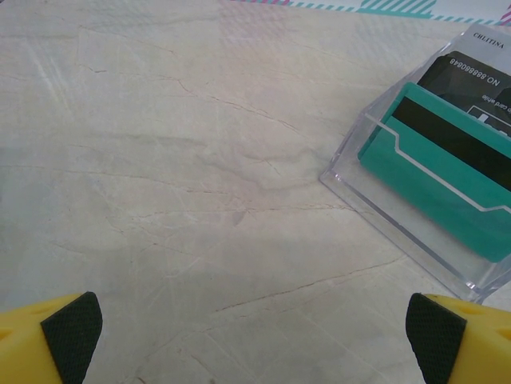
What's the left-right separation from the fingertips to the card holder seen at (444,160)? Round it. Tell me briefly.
4 inches right to line up with the card holder seen at (444,160).
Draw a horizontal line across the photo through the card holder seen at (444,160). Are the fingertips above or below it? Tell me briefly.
The fingertips appear below the card holder seen at (444,160) in the photo.
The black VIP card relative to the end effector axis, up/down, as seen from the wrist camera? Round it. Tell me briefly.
2 inches up in the wrist view.
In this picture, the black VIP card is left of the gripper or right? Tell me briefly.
Right, I think.
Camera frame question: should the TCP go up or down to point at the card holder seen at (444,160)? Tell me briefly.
Looks like up.
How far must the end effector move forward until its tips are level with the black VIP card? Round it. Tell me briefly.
About 4 inches along the axis.
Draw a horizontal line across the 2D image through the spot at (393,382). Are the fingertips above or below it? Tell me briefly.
The fingertips appear above the spot at (393,382) in the 2D image.
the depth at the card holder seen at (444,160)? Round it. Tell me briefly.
Estimated at 7 inches.
